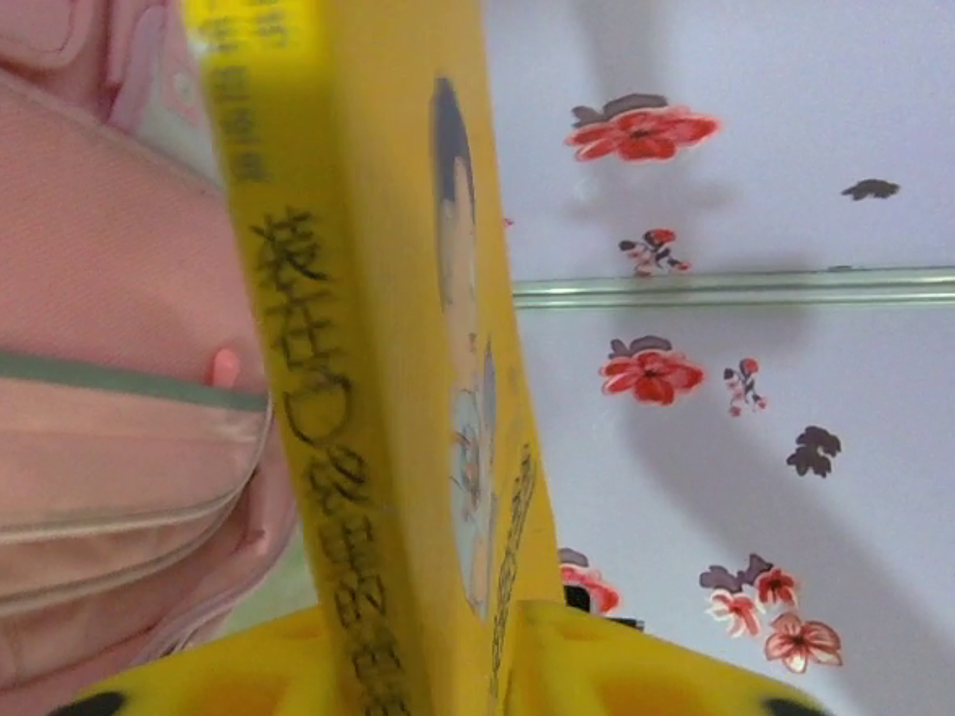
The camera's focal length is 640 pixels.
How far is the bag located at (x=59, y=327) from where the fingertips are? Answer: 7.5 in
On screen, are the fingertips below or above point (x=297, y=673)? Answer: above
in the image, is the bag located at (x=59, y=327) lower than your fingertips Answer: no
